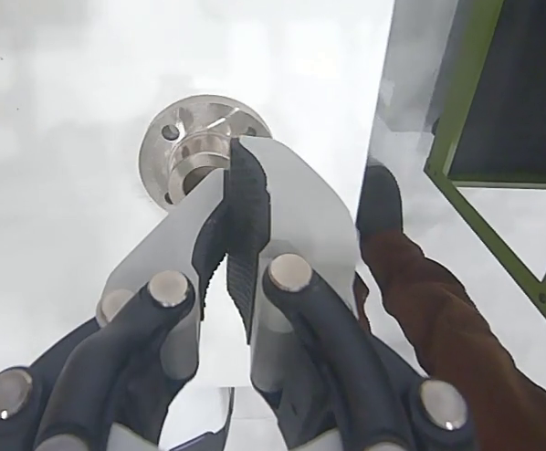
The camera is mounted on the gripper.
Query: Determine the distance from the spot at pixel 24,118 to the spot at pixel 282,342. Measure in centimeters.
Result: Approximately 14.0cm.
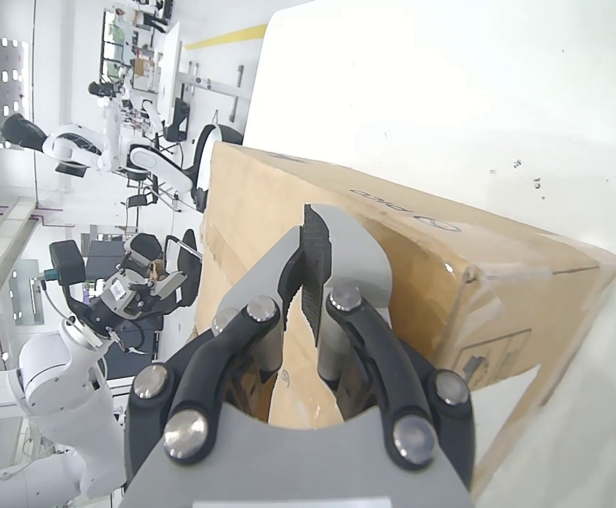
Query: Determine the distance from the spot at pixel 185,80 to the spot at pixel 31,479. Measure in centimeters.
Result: Approximately 191.1cm.
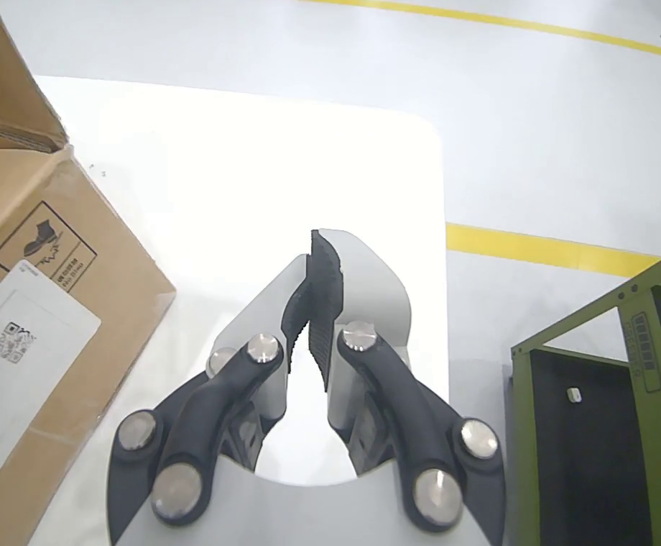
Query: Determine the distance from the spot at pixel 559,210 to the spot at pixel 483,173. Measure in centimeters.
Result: Approximately 27.5cm.
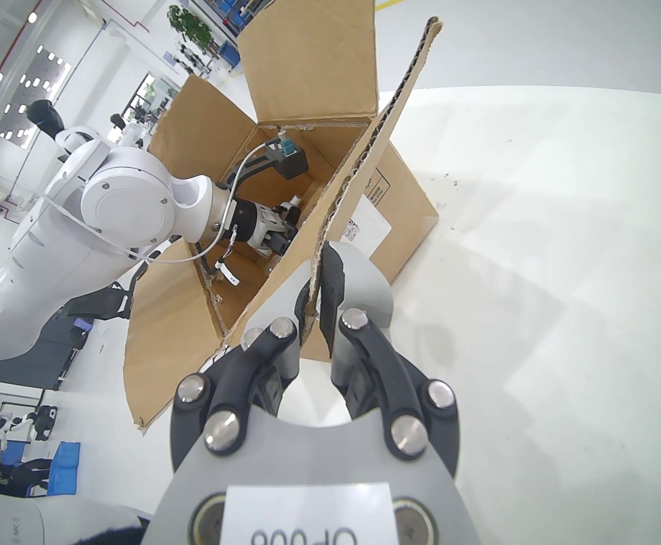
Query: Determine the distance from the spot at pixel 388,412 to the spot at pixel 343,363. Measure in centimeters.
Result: Approximately 2.7cm.
